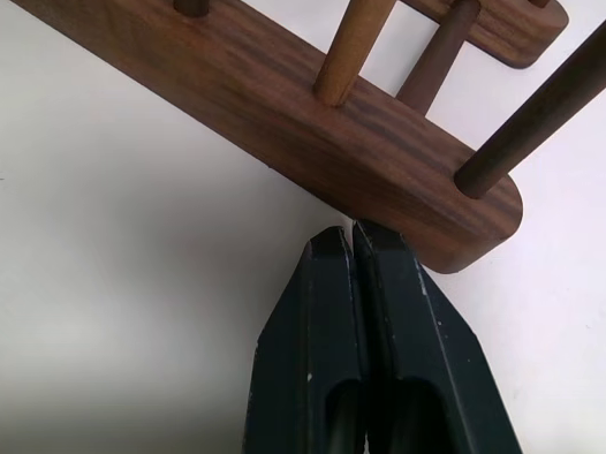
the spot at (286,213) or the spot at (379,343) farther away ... the spot at (286,213)
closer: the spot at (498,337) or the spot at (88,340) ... the spot at (88,340)
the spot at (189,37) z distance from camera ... 9.6 cm
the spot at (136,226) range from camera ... 9.9 cm
